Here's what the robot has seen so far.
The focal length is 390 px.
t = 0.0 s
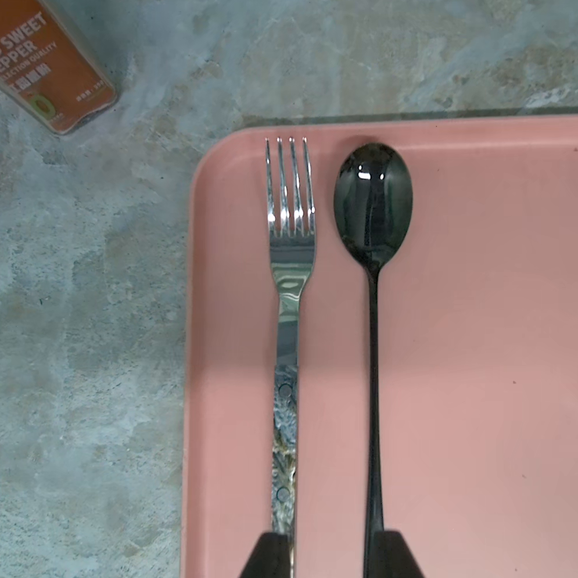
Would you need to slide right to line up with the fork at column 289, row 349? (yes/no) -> No
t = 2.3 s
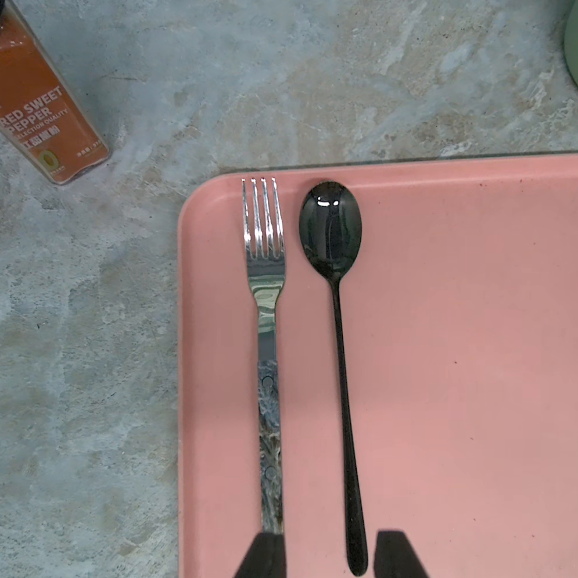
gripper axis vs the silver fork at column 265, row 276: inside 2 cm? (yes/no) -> No
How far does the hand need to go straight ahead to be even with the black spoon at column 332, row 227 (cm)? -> ~17.4 cm
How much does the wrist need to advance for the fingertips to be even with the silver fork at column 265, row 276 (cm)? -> ~16.6 cm
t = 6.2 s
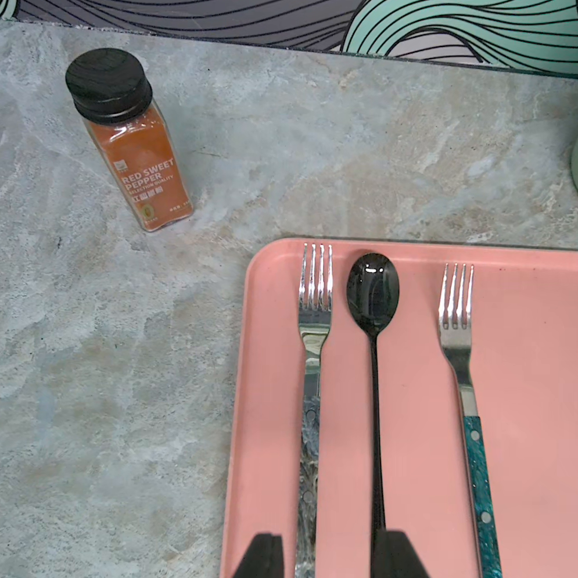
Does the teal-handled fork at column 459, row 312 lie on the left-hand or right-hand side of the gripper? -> Right
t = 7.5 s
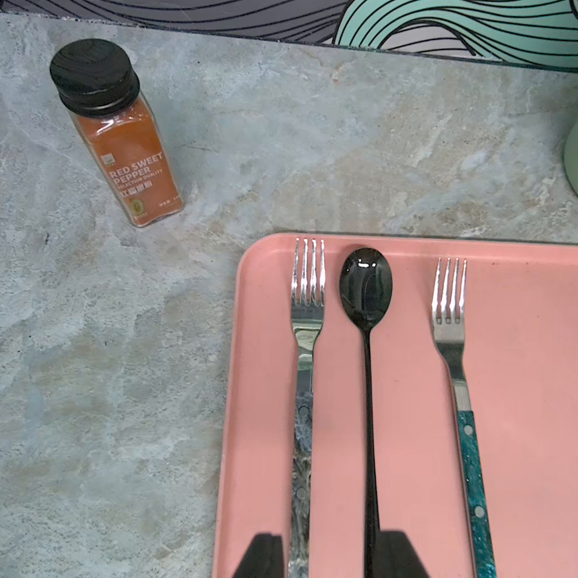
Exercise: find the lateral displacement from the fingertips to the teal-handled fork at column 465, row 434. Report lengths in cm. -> Right 8.8 cm
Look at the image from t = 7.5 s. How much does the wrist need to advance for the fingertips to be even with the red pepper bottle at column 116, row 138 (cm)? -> ~19.4 cm
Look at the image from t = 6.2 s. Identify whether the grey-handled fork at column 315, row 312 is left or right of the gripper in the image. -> Left
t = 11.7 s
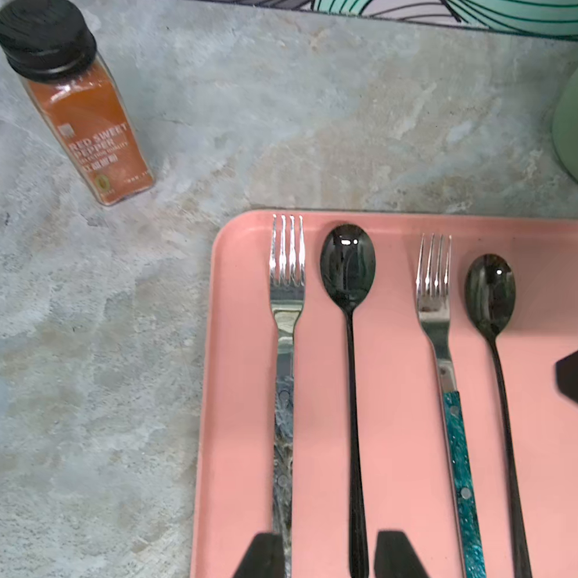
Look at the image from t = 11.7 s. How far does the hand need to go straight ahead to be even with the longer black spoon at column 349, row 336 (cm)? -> ~17.1 cm
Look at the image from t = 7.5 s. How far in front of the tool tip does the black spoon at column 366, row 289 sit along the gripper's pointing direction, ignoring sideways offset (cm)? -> ~19.7 cm
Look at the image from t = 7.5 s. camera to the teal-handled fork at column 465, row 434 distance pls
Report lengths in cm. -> ~25.6 cm
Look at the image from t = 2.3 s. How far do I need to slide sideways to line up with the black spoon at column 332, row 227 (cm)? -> Right 0.1 cm
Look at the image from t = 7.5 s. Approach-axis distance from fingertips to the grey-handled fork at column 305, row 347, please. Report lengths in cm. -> ~17.4 cm
